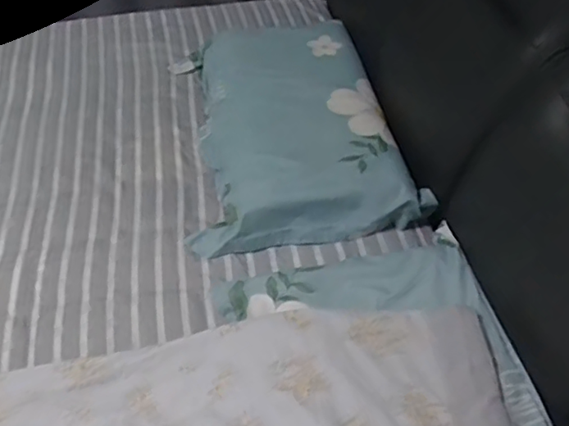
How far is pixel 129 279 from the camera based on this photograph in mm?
1082

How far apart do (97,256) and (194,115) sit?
0.440 metres

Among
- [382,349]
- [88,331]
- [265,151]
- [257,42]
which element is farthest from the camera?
[257,42]

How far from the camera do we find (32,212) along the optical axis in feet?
3.912

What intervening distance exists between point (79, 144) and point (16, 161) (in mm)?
138

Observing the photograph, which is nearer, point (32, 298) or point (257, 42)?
point (32, 298)

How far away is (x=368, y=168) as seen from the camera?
1145mm

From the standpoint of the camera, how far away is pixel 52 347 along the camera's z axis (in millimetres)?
981

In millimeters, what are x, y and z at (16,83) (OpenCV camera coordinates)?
(-665, -321, 1444)

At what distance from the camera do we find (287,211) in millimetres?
1140

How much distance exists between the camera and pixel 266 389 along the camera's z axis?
0.839 meters

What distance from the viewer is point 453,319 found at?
35.49 inches

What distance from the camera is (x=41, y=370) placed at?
3.113ft

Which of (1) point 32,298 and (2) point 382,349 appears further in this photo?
(1) point 32,298

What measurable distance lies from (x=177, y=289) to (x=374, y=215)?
397mm

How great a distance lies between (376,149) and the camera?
1.179 metres

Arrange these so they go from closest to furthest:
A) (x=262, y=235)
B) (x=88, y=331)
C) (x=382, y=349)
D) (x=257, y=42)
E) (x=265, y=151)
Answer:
1. (x=382, y=349)
2. (x=88, y=331)
3. (x=262, y=235)
4. (x=265, y=151)
5. (x=257, y=42)

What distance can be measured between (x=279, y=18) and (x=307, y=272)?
1.000 meters

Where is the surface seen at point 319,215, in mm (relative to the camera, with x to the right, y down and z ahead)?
(68, 6, 1139)

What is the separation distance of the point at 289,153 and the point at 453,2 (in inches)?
19.64

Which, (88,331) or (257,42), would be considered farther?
(257,42)

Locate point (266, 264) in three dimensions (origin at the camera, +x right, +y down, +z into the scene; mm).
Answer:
(-35, 99, 1119)

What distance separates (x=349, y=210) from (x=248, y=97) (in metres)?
0.358
